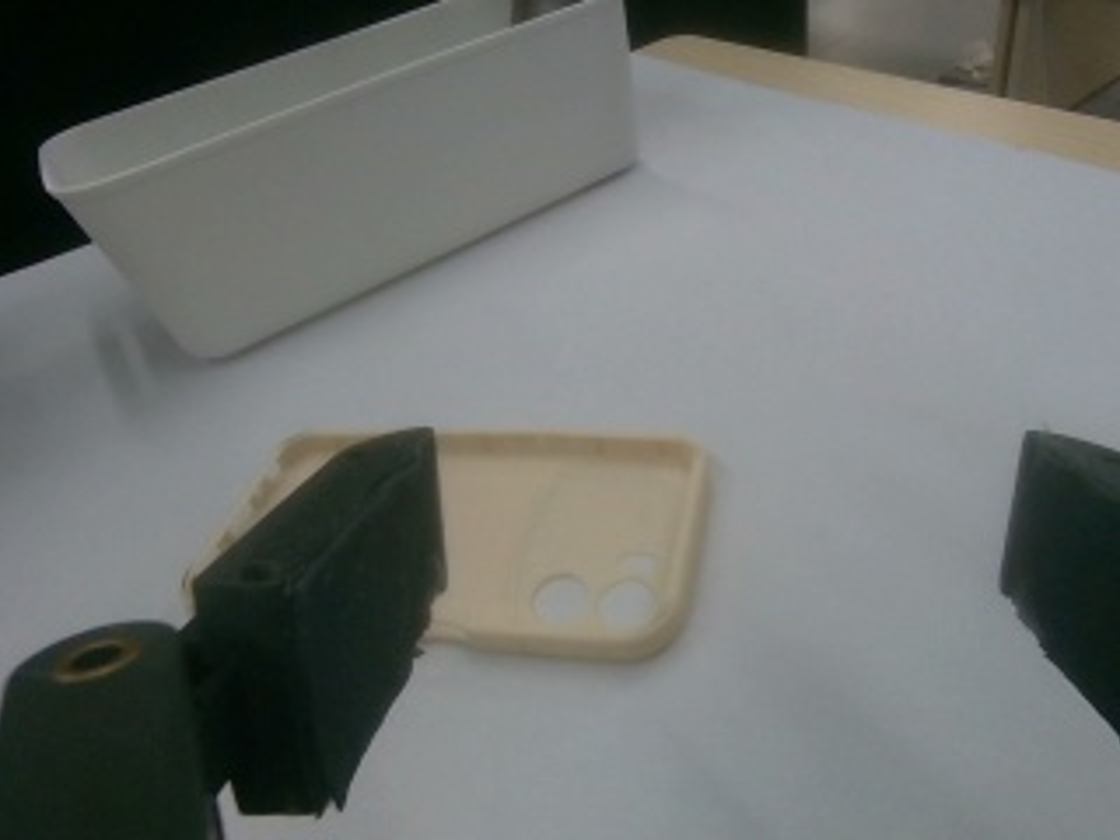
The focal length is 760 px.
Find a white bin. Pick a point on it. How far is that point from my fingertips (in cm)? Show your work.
Where the fingertips would meet: at (716, 478), depth ≈ 11.2 cm
White bin: at (278, 183), depth ≈ 32.9 cm
Forward = object depth − fingertip depth = 32.9 − 11.2 = 21.7 cm
Right of the fingertips ≈ -17.3 cm
Down from the fingertips ≈ -11.2 cm
Distance = √(forward² + right² + down²) = √(21.7² + (-17.3)² + (-11.2)²) = 29.9 cm
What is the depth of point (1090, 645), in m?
0.082
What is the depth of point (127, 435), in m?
0.330
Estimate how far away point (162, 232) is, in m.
0.313
